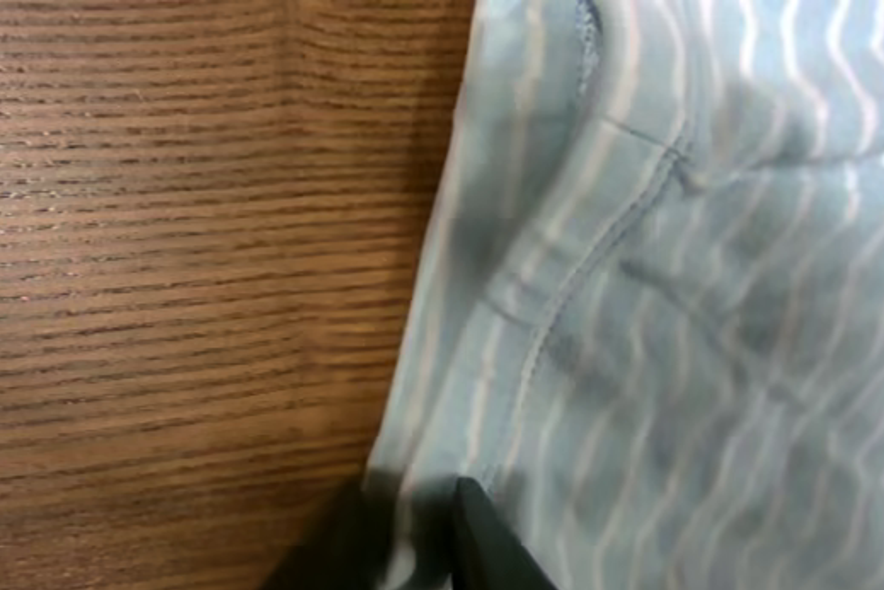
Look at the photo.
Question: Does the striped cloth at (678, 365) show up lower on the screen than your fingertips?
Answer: no

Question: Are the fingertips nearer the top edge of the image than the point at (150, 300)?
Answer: no

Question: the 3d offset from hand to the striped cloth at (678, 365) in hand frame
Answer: right: 55mm, then up: 13mm, then forward: 25mm

